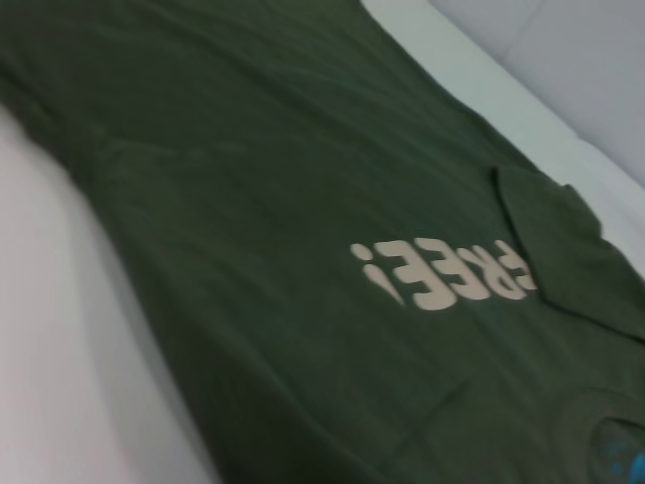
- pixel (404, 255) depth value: 0.37 meters.
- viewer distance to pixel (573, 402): 0.34 meters.
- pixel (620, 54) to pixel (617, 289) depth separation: 0.38 meters.
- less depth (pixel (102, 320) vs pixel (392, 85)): Pixel (102, 320).
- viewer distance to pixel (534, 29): 0.95 meters.
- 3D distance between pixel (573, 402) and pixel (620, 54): 0.69 meters.
